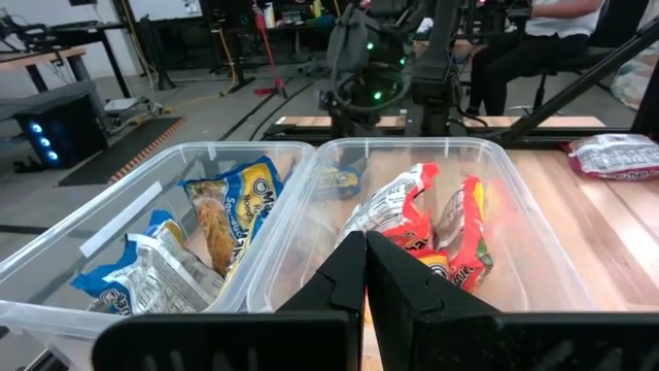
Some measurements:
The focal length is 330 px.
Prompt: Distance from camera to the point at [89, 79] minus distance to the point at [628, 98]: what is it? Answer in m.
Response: 0.59 meters

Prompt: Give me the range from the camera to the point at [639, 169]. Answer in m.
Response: 0.53 meters

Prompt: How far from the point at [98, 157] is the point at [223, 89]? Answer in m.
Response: 2.02 meters

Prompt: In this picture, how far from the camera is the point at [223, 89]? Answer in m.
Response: 4.59 meters

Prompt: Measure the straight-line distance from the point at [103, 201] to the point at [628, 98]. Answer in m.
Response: 3.75 meters

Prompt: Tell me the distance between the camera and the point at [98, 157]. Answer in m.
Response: 3.01 meters

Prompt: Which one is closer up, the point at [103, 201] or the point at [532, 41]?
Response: The point at [103, 201]

